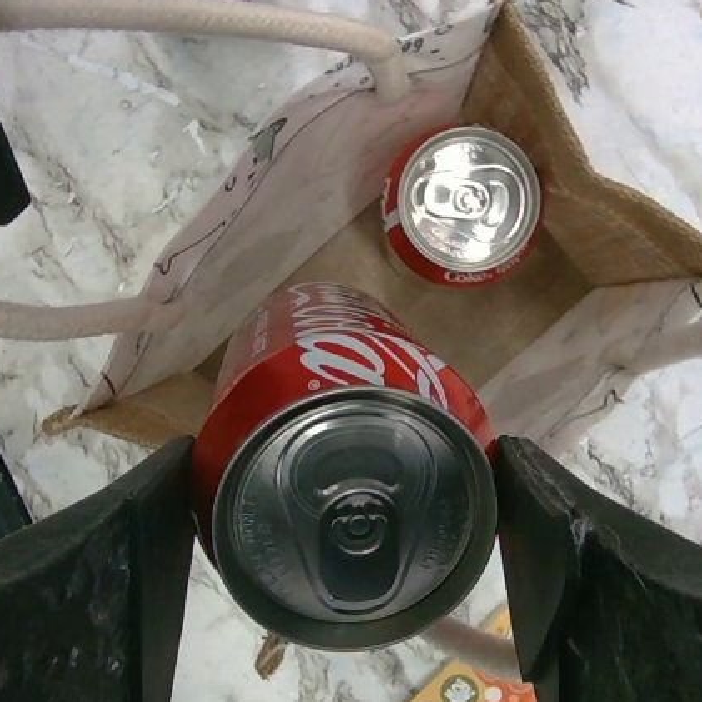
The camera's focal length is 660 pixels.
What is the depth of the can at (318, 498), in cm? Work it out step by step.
Physical size ≈ 5.9 cm
Opposite edges: (232, 595), (442, 362)
Size in the image = √((442 - 232)² + (595 - 362)²) = 314 px
Distance from the camera = focal length × physical size / size in the image = 660 × 5.9 / 314 = 12.4 cm
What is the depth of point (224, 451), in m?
0.118
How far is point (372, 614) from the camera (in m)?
0.122
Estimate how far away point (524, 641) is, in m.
0.118
